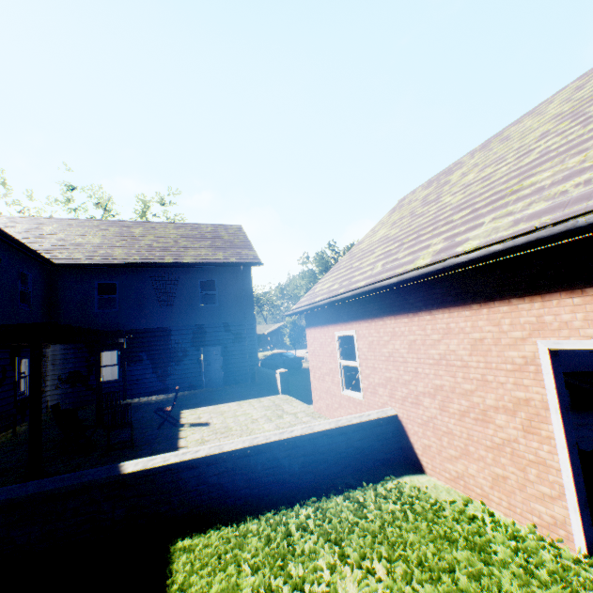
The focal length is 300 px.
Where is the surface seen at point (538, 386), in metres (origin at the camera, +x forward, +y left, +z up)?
(3.42, -2.75, -1.03)

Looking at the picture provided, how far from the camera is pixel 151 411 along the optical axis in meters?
11.8

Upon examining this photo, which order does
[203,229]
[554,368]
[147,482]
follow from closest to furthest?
[554,368], [147,482], [203,229]

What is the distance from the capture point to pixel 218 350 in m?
16.4

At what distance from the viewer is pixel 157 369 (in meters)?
15.7

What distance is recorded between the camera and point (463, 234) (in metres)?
4.41

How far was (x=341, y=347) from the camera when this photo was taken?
7.93 metres

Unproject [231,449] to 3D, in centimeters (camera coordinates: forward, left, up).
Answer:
(464, 100, -238)

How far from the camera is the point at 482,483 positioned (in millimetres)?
4117

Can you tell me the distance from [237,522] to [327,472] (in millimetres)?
1695

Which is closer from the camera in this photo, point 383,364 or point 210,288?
point 383,364

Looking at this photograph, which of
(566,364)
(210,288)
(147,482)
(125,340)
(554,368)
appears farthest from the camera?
(210,288)

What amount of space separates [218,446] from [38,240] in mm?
18345

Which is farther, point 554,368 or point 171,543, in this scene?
point 171,543

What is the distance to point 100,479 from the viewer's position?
403 centimetres

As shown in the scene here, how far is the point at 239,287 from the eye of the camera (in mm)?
17797

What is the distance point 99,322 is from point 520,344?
1708cm

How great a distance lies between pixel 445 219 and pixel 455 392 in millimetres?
3155

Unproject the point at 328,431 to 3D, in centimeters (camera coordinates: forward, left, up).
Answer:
(522, -56, -236)

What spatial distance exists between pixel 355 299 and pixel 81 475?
5555 mm

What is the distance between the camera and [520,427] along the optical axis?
3.62 meters

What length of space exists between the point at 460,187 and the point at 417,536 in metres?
6.67

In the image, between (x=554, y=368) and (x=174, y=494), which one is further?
(x=174, y=494)
